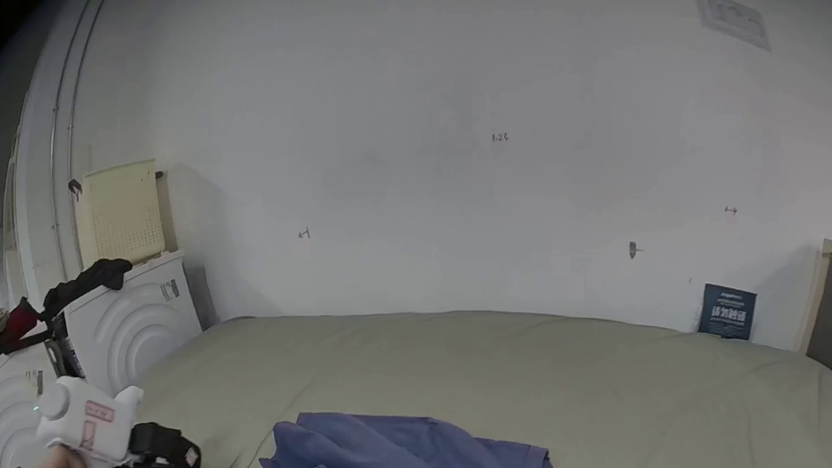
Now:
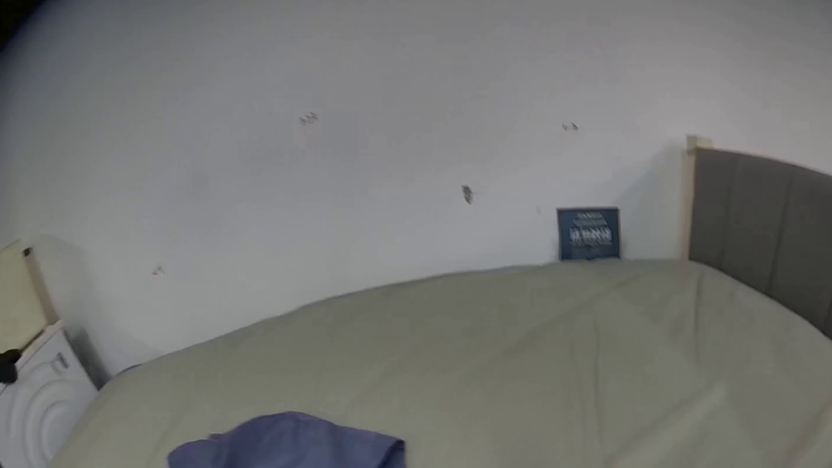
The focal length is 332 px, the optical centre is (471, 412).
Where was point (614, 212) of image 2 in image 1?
[752, 297]
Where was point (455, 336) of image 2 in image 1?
[626, 381]
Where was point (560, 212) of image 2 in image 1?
[708, 286]
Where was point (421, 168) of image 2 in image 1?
[596, 213]
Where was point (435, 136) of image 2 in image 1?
[614, 188]
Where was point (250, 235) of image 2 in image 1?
[415, 229]
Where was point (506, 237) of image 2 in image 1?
[656, 298]
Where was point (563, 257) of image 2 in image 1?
[701, 329]
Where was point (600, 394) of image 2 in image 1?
[754, 462]
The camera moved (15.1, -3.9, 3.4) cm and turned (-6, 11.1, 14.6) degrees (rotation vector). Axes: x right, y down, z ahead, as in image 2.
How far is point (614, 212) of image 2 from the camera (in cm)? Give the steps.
Same point in image 1: (752, 297)
Lens distortion: too large to triangulate
Depth by eye ≈ 72.3 cm
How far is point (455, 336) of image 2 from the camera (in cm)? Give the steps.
Same point in image 1: (626, 381)
Lens distortion: too large to triangulate
Depth by eye ≈ 49.9 cm
